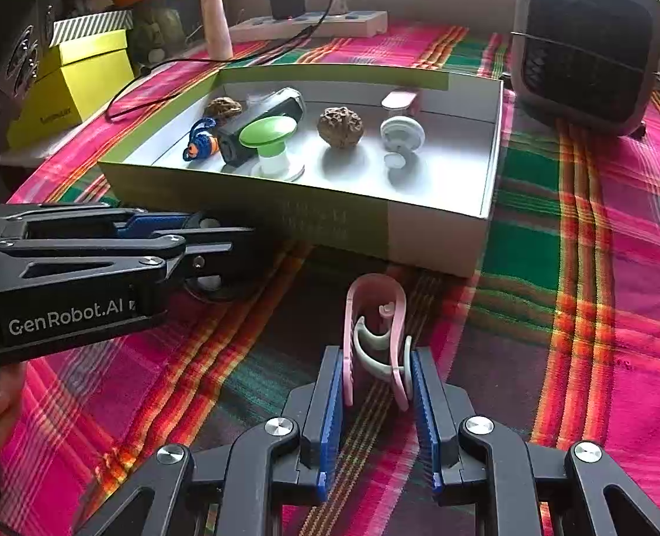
- further back: the surface at (386, 525) or the surface at (631, 268): the surface at (631, 268)
- depth at the surface at (150, 300): 3.6 in
- estimated depth of the surface at (537, 236): 6.1 in
- foreground pick, the surface at (199, 114) vs the surface at (608, 362): the surface at (608, 362)
- estimated 3D distance, the surface at (552, 208) to the surface at (608, 362): 3.6 in
- viewer distance to the surface at (552, 208): 6.5 in
